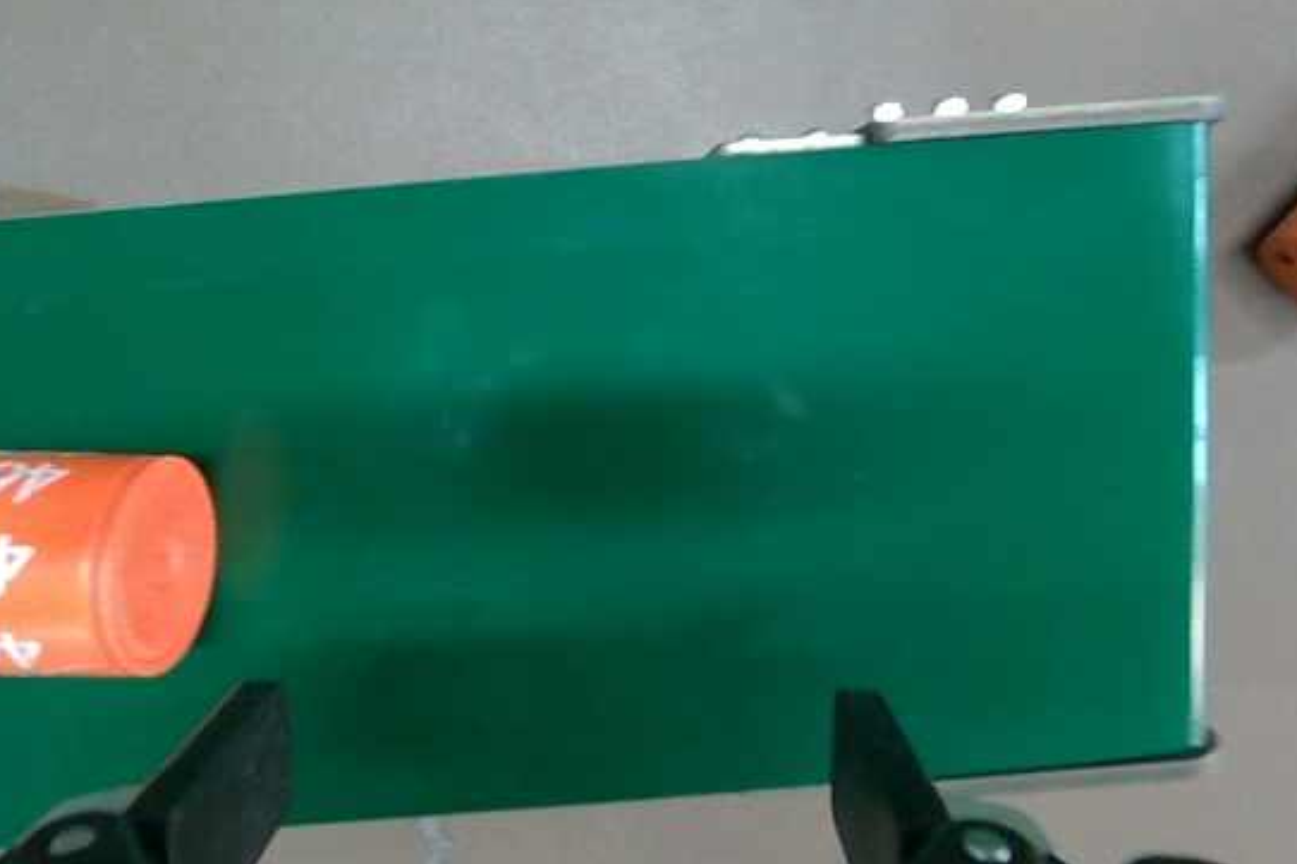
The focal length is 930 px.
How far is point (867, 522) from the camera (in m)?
0.21
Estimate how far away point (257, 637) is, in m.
0.21
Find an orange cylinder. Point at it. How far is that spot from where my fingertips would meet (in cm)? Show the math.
Where the fingertips would meet: at (569, 712), depth ~ 16.4 cm
Orange cylinder: at (5, 561), depth ~ 17.2 cm
Ahead = object depth - fingertip depth = 17.2 - 16.4 = 0.8 cm
Right of the fingertips ~ -10.6 cm
Down from the fingertips ~ -2.5 cm
Straight-line distance = sqrt(ahead**2 + right**2 + down**2) = sqrt(0.8**2 + (-10.6)**2 + (-2.5)**2) = 10.9 cm
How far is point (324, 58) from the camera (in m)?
0.27
